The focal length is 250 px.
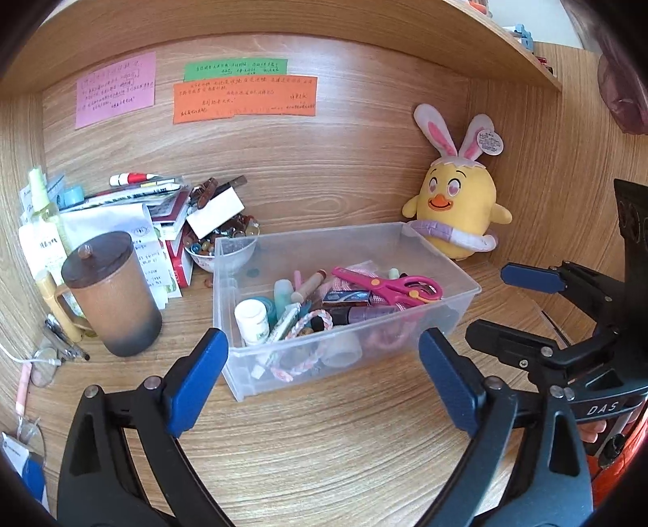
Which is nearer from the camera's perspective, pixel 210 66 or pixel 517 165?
pixel 210 66

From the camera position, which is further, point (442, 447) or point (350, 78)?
point (350, 78)

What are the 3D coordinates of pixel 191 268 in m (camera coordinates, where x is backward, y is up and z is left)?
(-0.322, -0.009, 0.190)

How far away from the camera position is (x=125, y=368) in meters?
0.185

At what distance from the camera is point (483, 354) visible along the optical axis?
23.7cm

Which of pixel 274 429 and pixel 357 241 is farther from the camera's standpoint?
pixel 357 241

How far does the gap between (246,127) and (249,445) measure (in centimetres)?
37.4

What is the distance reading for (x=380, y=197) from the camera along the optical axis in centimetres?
44.3

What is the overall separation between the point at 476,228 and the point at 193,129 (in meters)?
0.445

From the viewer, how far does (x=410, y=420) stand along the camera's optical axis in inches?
7.04

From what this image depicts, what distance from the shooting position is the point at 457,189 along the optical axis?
337 mm

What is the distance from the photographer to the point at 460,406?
0.062 metres

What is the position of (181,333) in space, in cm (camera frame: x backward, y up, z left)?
(-24.2, -8.1, 16.2)

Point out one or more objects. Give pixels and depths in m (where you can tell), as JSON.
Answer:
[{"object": "clear plastic box", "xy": [465, 285]}, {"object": "desk", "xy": [324, 437], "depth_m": 0.167}]

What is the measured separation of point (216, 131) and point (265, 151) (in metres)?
0.080

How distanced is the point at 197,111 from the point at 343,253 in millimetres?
290

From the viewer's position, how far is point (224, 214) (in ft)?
0.952

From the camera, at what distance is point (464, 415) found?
59 mm
